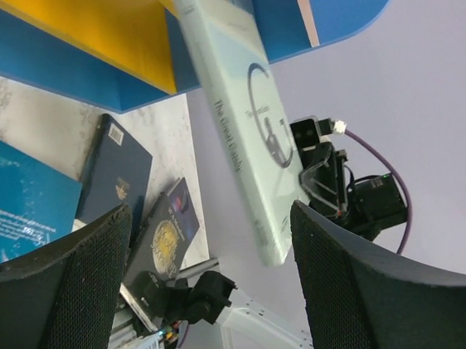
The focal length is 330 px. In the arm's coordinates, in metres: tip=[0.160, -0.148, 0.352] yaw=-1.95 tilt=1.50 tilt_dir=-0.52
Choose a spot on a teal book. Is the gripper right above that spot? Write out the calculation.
Teal book: pixel (221, 36)
Spot straight below the gripper: left of the image
Error right in the image: about 0.028 m
Error up in the image: about 0.159 m
Image right, in the arm's axes = (cos(yaw), sin(yaw)) = (cos(-1.95), sin(-1.95)) = (-0.370, -0.929)
Image up, in the arm's axes = (-sin(yaw), cos(yaw)) = (0.929, -0.370)
Move = error right * image right + error up * image up = 0.028 * (-0.370, -0.929) + 0.159 * (0.929, -0.370) = (0.137, -0.085) m
Target = tip + move = (0.160, -0.148) + (0.137, -0.085) = (0.297, -0.233) m
Distance to move = sqrt(0.137^2 + (-0.085)^2) = 0.161 m
Lined up (within 0.02 m)? 0.161 >= 0.02, so no
